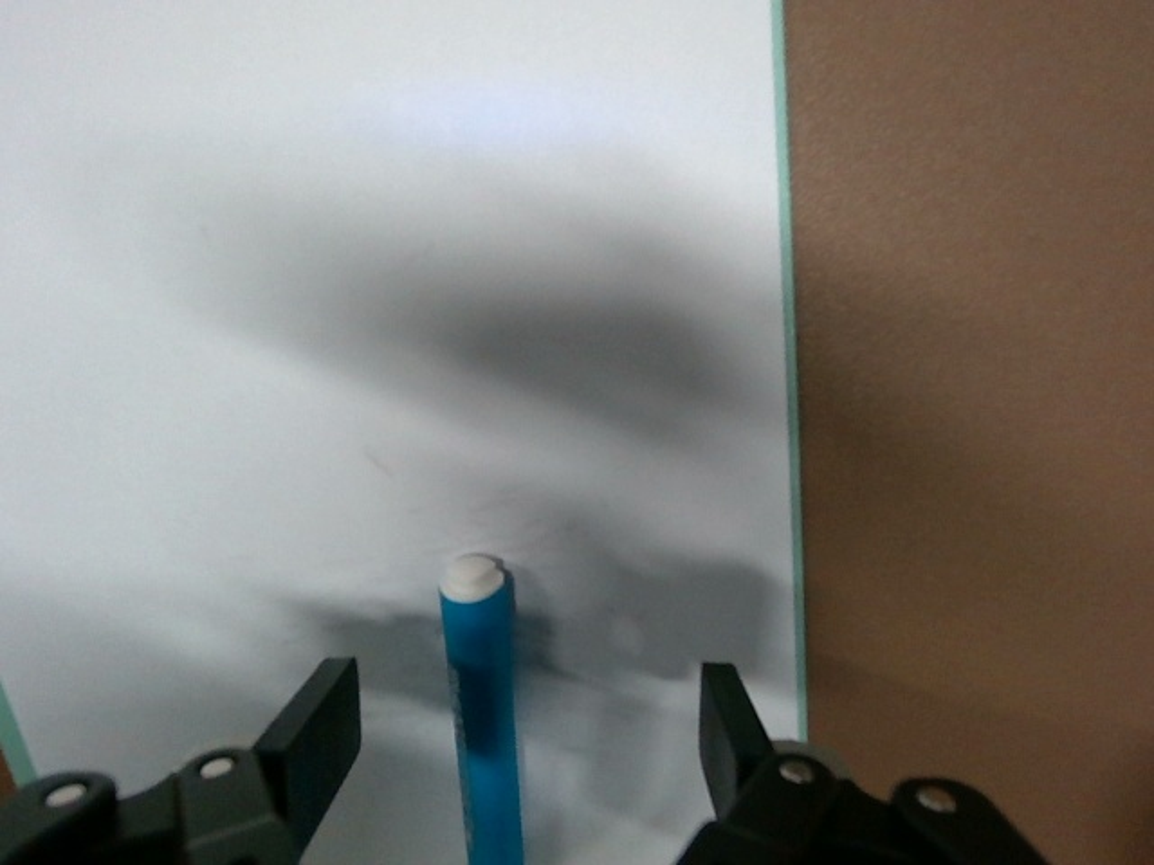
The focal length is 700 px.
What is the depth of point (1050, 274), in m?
0.149
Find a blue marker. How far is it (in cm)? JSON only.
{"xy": [475, 590], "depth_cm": 16.2}
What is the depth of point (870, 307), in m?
0.152
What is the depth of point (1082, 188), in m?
0.144
